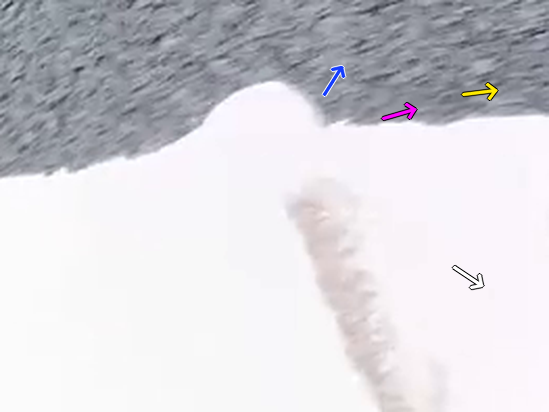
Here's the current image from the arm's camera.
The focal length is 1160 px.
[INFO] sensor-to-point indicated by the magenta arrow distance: 0.132 meters
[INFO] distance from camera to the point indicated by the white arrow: 0.113 meters
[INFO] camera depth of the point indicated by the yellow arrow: 0.127 meters
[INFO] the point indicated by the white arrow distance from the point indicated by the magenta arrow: 0.027 meters
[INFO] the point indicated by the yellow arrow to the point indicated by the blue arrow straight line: 0.019 meters
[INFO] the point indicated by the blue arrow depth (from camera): 0.136 meters
